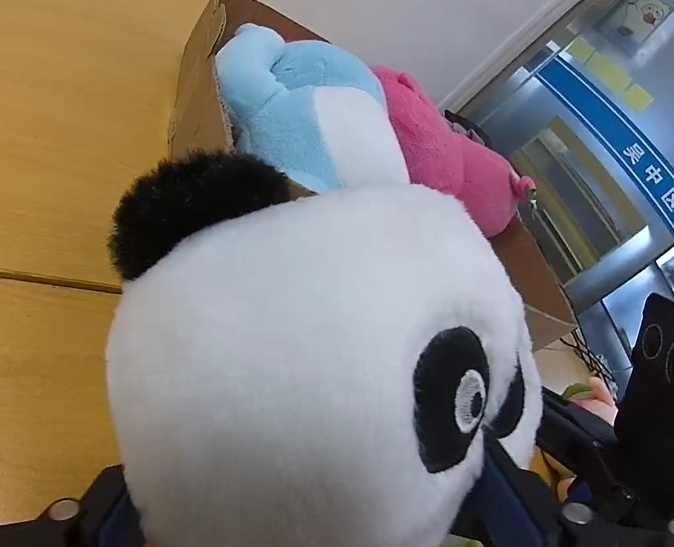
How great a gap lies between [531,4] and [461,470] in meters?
1.22

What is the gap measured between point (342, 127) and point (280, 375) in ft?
0.44

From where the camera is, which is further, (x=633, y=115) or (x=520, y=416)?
(x=633, y=115)

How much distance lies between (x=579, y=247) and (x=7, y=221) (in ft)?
3.49

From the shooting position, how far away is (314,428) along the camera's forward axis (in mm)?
65

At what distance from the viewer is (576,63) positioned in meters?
0.91

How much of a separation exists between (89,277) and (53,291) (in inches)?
0.74

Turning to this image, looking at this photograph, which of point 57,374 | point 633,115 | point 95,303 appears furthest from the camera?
point 633,115

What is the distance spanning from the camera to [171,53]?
325 millimetres

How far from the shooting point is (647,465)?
0.13m

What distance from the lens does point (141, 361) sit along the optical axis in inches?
2.70

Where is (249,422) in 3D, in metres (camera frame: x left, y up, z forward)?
(0.015, -0.025, 0.064)

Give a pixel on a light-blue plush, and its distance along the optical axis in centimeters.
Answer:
(297, 108), 16.6 centimeters

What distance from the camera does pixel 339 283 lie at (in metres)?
0.07

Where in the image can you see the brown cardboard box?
(194, 88)

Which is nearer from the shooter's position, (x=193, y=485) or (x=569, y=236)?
(x=193, y=485)

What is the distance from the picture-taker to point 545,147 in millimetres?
980

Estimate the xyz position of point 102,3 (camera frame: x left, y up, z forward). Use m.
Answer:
(0.243, 0.299, 0.310)

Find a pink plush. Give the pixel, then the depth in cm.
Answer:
(443, 154), 37.5 cm

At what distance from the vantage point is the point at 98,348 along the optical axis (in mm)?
138
